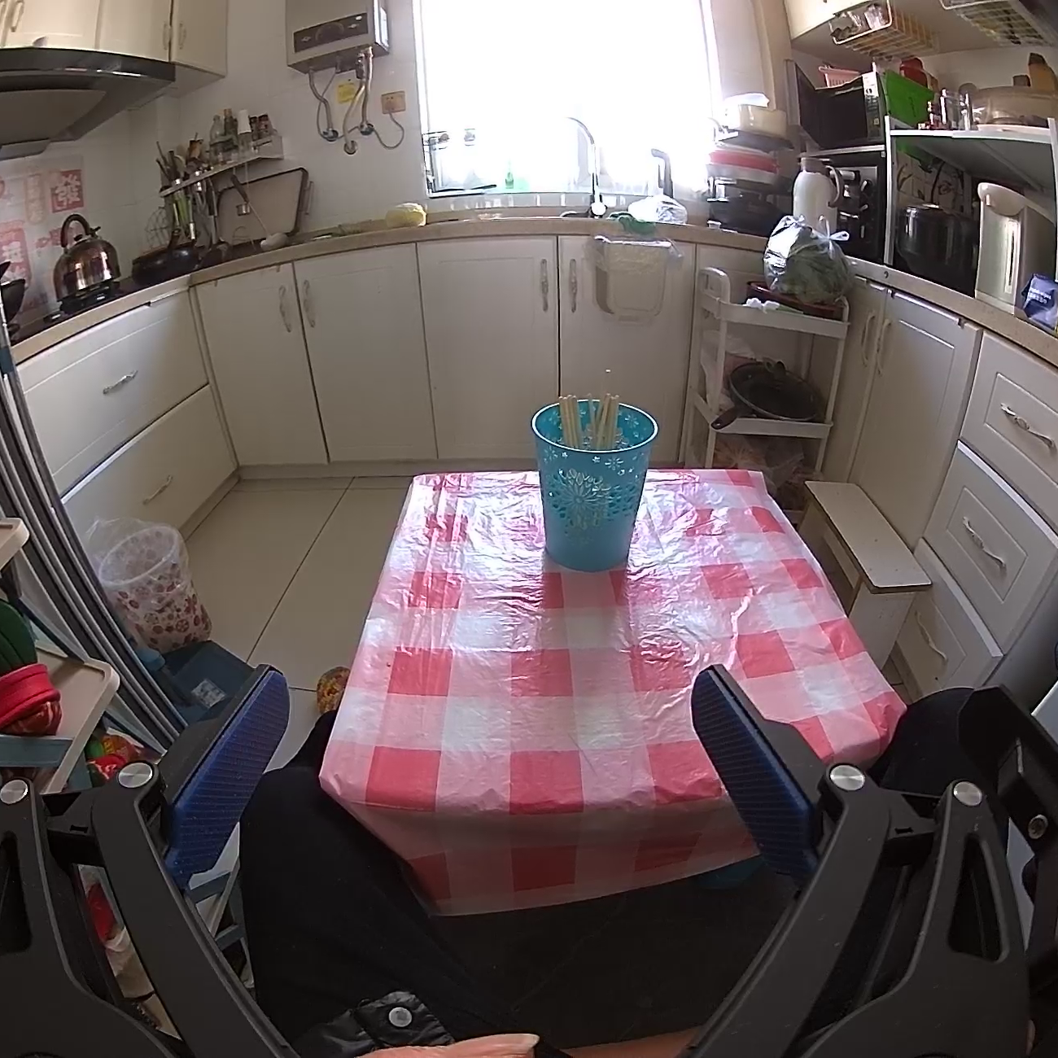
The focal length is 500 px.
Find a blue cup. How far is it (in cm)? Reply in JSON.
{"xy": [593, 489], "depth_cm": 48.4}
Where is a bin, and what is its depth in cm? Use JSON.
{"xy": [154, 583], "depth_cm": 88.1}
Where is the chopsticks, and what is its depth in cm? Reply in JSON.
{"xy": [610, 422], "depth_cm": 55.1}
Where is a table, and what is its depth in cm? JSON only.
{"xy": [597, 668], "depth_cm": 44.2}
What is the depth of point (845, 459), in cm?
103.7
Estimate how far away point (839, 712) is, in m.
0.347
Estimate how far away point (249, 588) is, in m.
1.214
